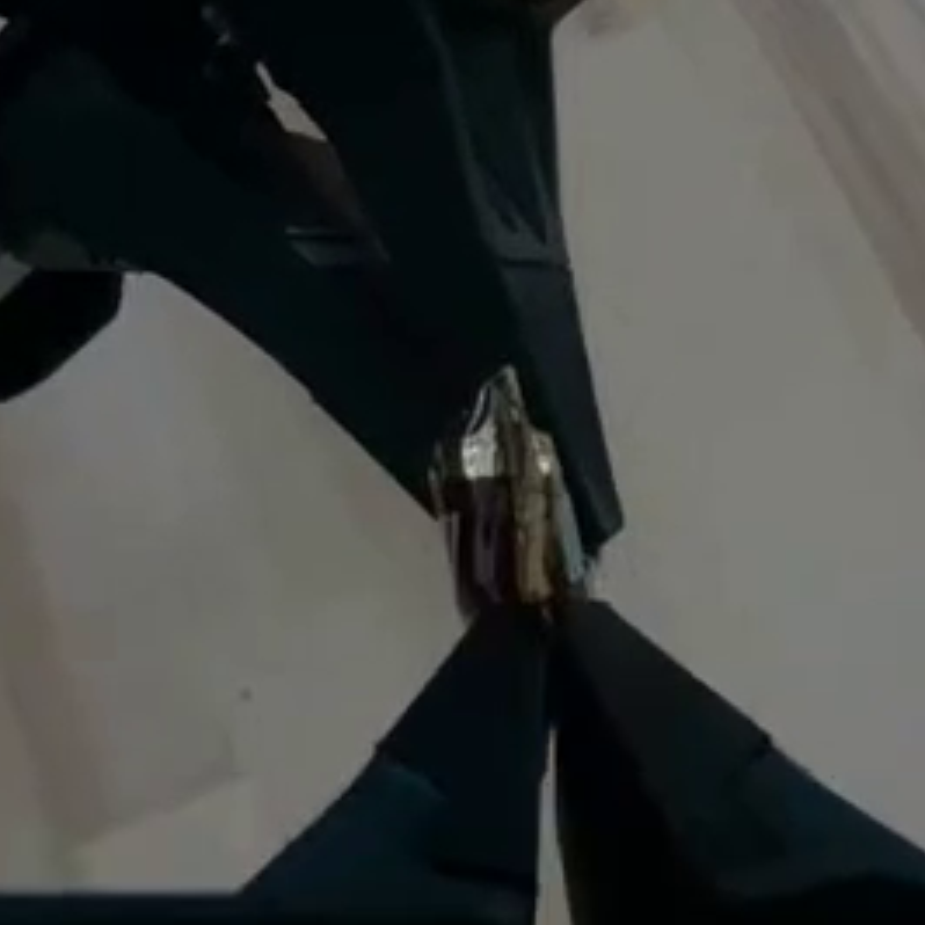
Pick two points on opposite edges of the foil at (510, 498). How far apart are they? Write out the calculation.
Actual size ≈ 1.4 cm
Edge pixels: (436, 517), (564, 485)
Size in the image = sqrt((564 - 436)^2 + (517 - 485)^2) = 132 px
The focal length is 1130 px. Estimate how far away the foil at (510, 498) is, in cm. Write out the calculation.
Depth = focal length * actual size / size in the image = 1130 * 1.4 / 132 = 12.0 cm
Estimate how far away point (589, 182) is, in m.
0.31
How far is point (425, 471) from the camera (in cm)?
13.4
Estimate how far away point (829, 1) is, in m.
0.33
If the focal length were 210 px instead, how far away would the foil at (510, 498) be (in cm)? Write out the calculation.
Depth = focal length * actual size / size in the image = 210 * 1.4 / 132 = 2.2 cm
